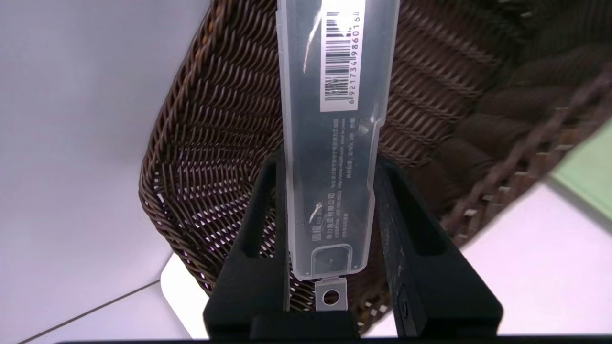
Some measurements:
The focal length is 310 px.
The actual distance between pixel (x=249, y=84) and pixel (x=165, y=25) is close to 74 millimeters.
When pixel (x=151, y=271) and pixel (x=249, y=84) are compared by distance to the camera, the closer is pixel (x=249, y=84).
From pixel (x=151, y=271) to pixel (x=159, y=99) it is 287 millimeters.
